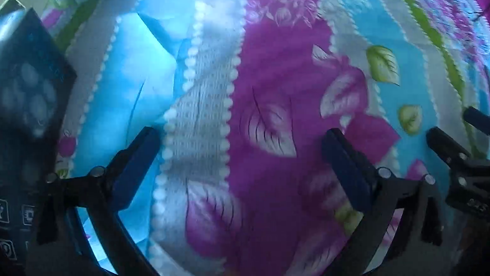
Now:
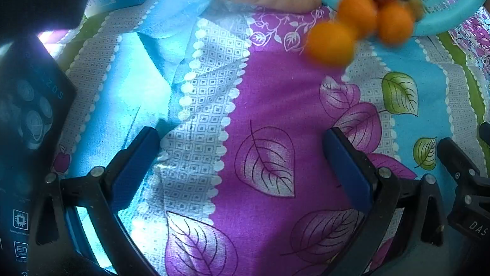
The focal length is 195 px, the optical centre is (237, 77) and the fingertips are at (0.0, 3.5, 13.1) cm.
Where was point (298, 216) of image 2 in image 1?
[302, 173]
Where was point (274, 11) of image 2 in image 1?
out of view
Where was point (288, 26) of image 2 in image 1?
[278, 3]
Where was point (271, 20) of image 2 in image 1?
[262, 0]
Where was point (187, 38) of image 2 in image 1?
[187, 20]
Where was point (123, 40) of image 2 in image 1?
[123, 21]
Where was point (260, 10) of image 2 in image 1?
out of view
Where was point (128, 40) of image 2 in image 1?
[128, 21]
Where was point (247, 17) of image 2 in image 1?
out of view
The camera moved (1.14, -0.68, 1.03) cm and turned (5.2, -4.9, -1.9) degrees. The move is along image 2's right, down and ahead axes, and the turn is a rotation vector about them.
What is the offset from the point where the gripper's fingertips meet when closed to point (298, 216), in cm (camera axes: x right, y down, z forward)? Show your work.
Match in image 1: (302, 173)
Lens distortion: too large to triangulate
Depth by eye ≈ 7.3 cm
Right of the camera ≈ 3.0 cm
Down from the camera ≈ 6.8 cm
Offset = (right, down, depth) - fingertips = (3.0, 6.8, 7.3) - (0.0, 3.5, 13.1) = (3.0, 3.3, -5.8) cm
Between the fingers? no
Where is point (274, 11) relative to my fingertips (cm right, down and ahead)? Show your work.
Match in image 1: out of view, so can't triangulate
Depth by eye ≈ 14.3 cm
Right of the camera ≈ 2.9 cm
Down from the camera ≈ -5.1 cm
Offset = (right, down, depth) - fingertips = (2.9, -5.1, 14.3) - (0.0, 3.5, 13.1) = (2.9, -8.6, 1.2) cm
Between the fingers? no
